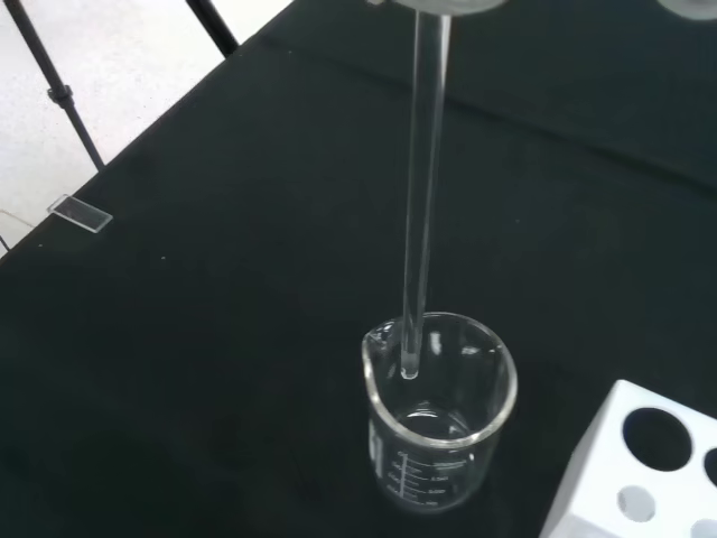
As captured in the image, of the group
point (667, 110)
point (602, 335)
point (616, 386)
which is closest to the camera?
point (616, 386)

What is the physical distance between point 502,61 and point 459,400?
14.41 inches

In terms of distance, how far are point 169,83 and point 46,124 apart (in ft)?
1.130

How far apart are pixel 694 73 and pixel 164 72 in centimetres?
166.2

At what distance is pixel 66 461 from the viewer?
0.390m

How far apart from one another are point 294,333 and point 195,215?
0.428ft

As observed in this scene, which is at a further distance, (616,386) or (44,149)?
(44,149)

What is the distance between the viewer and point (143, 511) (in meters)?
0.372

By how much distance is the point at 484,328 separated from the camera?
0.324m

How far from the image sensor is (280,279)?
0.468m

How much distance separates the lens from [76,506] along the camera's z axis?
1.228ft

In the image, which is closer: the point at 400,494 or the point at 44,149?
the point at 400,494

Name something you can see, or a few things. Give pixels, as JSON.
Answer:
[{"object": "clear glass rod", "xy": [419, 192]}, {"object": "small clear glass beaker", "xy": [439, 414]}]

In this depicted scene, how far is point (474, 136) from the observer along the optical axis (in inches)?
21.91

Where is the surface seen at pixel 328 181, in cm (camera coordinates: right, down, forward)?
(-2.5, -6.9, 52.7)

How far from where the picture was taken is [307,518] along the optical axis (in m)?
0.369

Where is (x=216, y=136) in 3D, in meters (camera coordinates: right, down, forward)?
(-0.118, -0.109, 0.560)

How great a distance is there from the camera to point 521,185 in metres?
0.522
